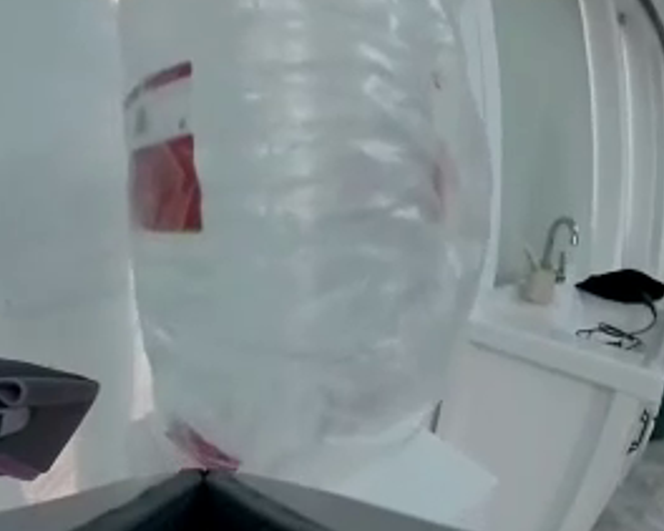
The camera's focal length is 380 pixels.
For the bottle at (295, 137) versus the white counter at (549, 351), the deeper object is the white counter.
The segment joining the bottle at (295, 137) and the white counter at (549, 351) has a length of 0.801 metres.
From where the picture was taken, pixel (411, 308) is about 0.232 metres away.
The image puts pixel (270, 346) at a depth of 0.205 metres.
